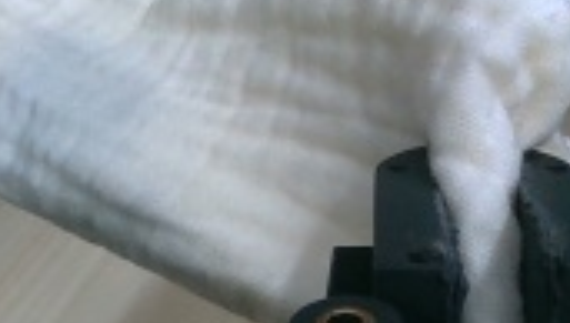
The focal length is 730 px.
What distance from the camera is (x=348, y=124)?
120mm

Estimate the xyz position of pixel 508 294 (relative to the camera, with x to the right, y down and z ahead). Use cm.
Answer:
(2.9, 1.7, 9.0)

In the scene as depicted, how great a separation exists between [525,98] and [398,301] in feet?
0.155

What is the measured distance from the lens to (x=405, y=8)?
4.67 inches

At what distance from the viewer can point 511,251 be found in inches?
3.64

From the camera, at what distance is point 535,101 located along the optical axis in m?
0.109

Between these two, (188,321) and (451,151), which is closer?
(451,151)

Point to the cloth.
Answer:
(201, 114)

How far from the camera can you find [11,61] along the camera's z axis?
0.162 metres

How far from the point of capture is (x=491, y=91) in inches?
4.27

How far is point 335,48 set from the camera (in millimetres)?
126

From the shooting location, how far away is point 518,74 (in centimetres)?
10.9

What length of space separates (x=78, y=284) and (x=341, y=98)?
0.209 metres

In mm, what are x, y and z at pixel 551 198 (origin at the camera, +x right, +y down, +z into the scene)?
(34, 5, 89)

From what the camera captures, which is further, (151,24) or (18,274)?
(18,274)

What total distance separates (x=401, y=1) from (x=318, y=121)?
2.5 cm

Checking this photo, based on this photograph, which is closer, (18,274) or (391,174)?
(391,174)

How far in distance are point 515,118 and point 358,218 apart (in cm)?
2.9
